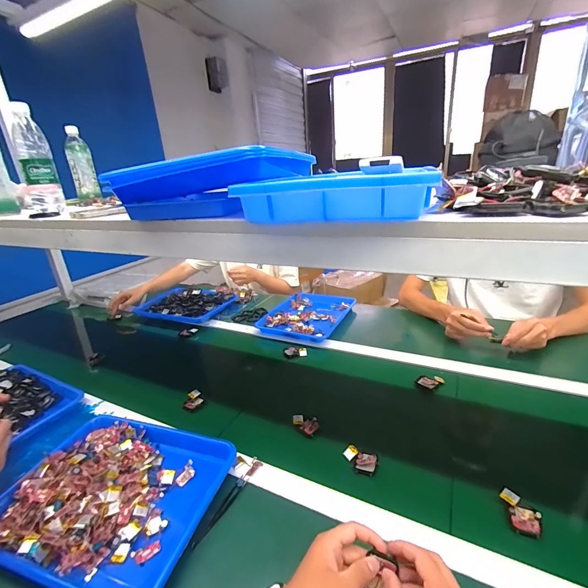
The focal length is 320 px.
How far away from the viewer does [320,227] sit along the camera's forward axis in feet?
1.157

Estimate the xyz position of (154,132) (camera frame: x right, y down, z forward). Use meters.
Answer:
(-1.032, -1.195, 2.379)

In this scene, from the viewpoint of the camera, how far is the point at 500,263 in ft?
0.978

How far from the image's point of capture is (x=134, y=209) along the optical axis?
1.507 feet

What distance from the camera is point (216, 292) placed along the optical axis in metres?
1.275

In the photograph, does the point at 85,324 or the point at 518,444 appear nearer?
the point at 518,444

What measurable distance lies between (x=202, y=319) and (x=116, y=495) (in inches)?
24.24

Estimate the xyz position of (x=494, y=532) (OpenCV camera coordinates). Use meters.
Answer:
(0.266, 0.316, 0.427)

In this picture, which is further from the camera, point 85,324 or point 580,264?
point 85,324

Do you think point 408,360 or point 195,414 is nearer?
point 195,414

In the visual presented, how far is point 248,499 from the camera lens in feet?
1.622

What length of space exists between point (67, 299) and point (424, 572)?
151.9cm

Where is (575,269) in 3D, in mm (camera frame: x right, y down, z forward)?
(243, -21, 278)

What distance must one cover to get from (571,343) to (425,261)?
0.761 meters

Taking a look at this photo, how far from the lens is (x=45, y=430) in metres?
0.657

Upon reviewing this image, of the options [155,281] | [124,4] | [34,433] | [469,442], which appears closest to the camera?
[34,433]

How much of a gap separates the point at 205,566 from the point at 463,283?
98.1 cm

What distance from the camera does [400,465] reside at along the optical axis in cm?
53.0

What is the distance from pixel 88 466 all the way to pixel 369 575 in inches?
18.01

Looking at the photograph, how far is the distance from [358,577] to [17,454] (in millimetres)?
655

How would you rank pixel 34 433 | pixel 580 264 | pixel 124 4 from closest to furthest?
pixel 580 264 < pixel 34 433 < pixel 124 4

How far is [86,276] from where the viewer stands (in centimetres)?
172.5

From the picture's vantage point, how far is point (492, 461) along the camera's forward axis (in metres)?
1.022
